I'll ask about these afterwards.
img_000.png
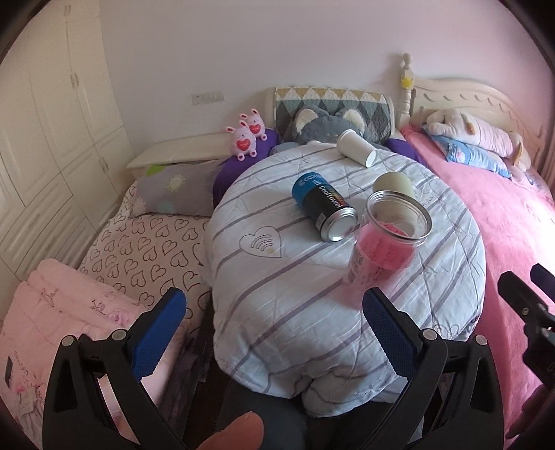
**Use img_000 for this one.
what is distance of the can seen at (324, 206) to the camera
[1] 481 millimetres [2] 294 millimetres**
2

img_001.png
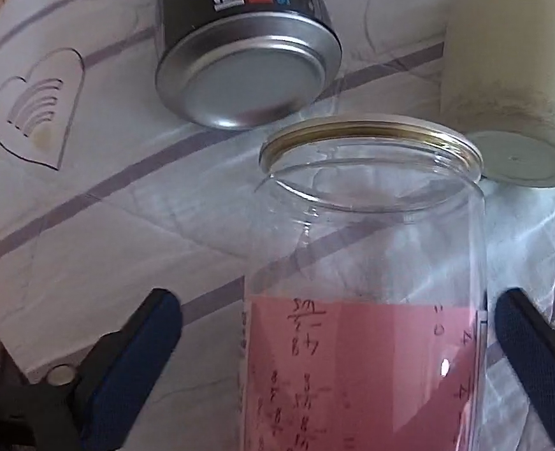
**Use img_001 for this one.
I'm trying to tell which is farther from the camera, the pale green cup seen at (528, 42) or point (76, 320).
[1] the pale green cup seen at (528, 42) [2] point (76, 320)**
2

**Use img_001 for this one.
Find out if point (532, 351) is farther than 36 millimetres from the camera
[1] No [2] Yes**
2

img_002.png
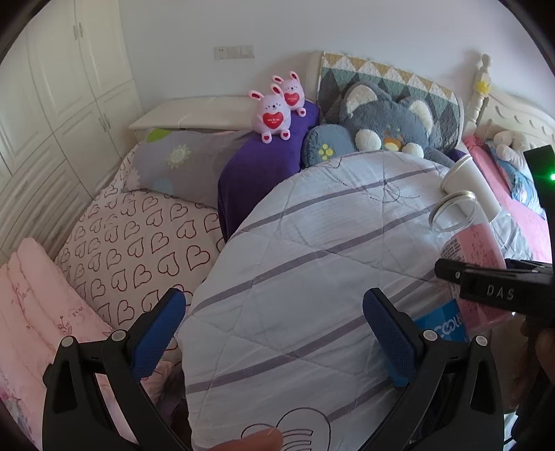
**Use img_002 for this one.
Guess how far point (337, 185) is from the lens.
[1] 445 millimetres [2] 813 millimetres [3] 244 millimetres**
3

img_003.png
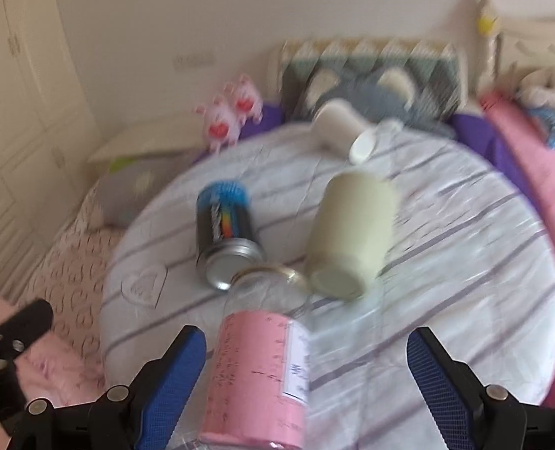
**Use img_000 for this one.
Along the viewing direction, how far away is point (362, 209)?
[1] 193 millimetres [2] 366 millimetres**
2

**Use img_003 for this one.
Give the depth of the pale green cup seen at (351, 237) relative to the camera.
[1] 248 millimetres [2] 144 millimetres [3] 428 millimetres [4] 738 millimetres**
1

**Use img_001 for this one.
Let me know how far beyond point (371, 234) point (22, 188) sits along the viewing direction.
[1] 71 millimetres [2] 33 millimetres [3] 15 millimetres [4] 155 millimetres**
1

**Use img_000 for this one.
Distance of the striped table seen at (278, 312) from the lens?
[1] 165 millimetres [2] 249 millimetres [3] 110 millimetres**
2

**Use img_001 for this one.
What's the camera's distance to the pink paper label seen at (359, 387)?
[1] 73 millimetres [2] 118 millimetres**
1

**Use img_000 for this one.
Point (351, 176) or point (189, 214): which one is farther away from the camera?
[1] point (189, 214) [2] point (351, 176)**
1

